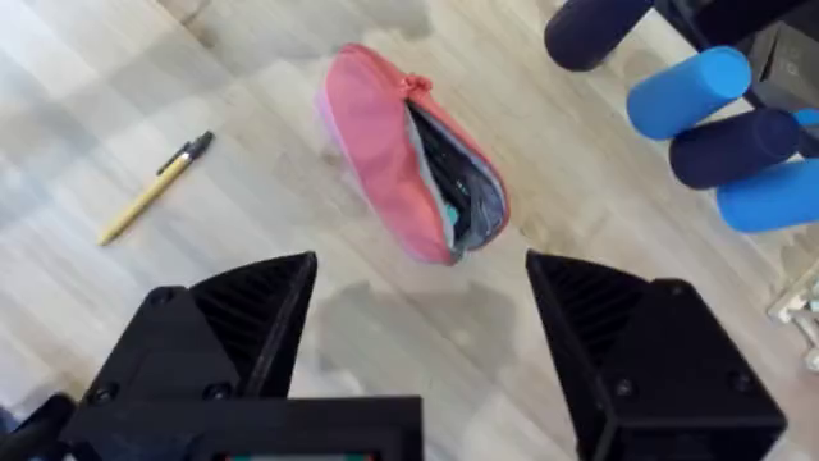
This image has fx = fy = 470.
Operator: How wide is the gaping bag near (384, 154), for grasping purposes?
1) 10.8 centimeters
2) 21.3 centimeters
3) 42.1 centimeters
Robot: 1) 10.8 centimeters
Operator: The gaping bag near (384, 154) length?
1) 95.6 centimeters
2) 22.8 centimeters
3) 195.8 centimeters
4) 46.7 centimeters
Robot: 2) 22.8 centimeters
